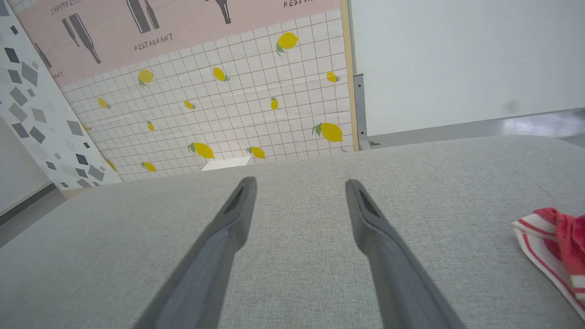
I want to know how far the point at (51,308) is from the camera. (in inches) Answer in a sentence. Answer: The depth is 9.6 inches.
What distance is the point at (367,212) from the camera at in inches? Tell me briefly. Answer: About 3.5 inches.
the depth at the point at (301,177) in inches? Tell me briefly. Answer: 14.4 inches or so.
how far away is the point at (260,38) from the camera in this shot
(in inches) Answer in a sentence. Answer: It's about 30.4 inches away.
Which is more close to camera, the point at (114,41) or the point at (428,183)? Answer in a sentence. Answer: The nearer one is the point at (428,183).
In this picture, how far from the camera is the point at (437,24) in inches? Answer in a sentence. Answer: It's about 32.6 inches away.
